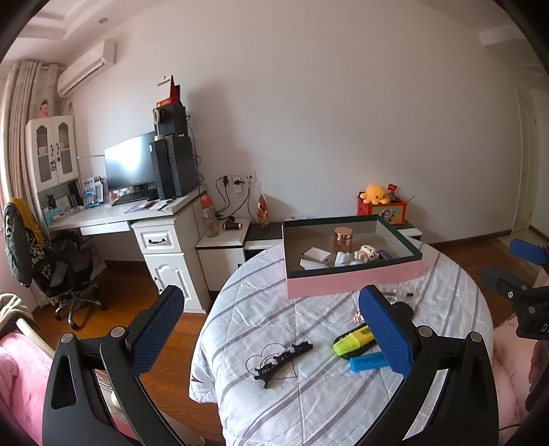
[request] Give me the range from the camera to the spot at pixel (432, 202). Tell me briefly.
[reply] Approximately 1.40 m.
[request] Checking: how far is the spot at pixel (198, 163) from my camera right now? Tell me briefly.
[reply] Close to 1.40 m.
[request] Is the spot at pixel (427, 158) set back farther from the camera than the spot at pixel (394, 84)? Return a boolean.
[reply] true
